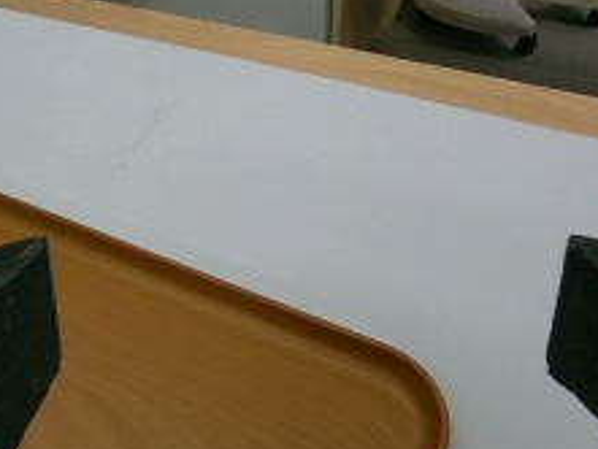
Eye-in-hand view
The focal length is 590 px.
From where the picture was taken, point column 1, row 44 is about 0.49 m away.
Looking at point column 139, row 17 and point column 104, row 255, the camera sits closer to point column 104, row 255.
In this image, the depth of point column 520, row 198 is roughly 0.34 m.
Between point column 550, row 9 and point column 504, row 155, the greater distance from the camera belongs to point column 550, row 9.
